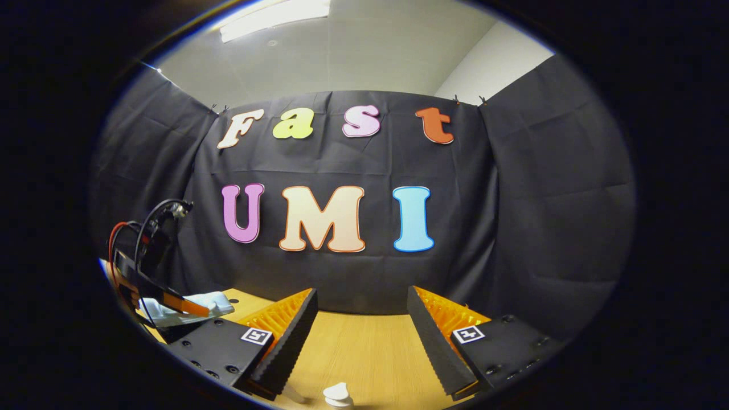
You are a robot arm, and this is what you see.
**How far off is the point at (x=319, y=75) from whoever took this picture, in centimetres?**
167.5 cm.

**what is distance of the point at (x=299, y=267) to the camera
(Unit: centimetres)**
71.3 cm.

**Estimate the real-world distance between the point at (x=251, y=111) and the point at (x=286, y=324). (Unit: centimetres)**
134.4 cm.

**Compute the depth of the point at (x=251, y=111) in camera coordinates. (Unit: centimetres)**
86.2 cm.

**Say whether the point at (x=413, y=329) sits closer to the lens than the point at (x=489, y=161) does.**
Yes.

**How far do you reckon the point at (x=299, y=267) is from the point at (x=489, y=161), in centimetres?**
116.7 cm.

